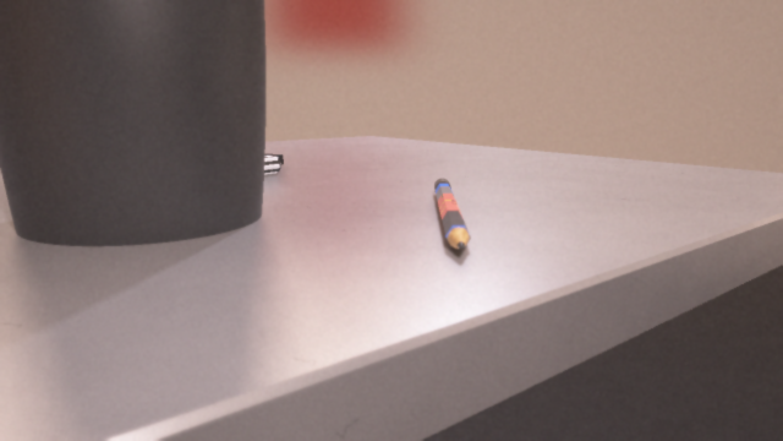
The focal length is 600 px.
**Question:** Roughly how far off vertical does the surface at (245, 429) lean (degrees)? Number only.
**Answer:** 0

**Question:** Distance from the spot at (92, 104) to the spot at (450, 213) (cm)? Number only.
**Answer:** 15

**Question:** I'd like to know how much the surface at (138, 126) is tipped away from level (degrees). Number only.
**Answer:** 87

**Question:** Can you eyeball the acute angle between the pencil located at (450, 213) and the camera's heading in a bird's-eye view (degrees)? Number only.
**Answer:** 2

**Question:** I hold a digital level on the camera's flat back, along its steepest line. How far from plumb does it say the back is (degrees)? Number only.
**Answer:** 12

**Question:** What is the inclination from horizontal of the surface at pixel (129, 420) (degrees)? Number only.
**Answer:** 0

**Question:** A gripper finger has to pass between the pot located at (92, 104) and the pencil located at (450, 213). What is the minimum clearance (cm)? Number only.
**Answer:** 9

